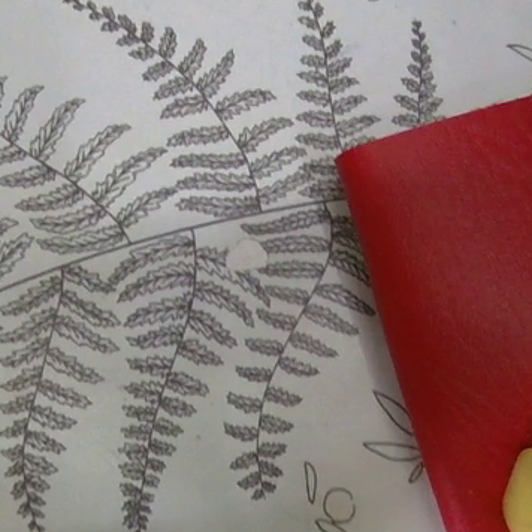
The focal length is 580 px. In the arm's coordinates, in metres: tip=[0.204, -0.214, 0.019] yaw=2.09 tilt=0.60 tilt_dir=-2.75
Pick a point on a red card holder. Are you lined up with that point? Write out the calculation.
Red card holder: pixel (522, 224)
Going straight down, the gripper lands at: (219, 474)
Offset right in the image ≈ 0.052 m
Offset up in the image ≈ 0.043 m
Image right, in the arm's axes = (cos(yaw), sin(yaw)) = (cos(2.09), sin(2.09)) = (-0.496, 0.868)
Image up, in the arm's axes = (-sin(yaw), cos(yaw)) = (-0.868, -0.496)
Move = offset right × image right + offset up × image up = 0.052 × (-0.496, 0.868) + 0.043 × (-0.868, -0.496) = (-0.063, 0.024) m
Goal = tip + move = (0.204, -0.214) + (-0.063, 0.024) = (0.141, -0.190) m
Distance to move = √((-0.063)² + 0.024²) = 0.067 m
Lined up (within 0.02 m)? 0.067 ≥ 0.02, so no
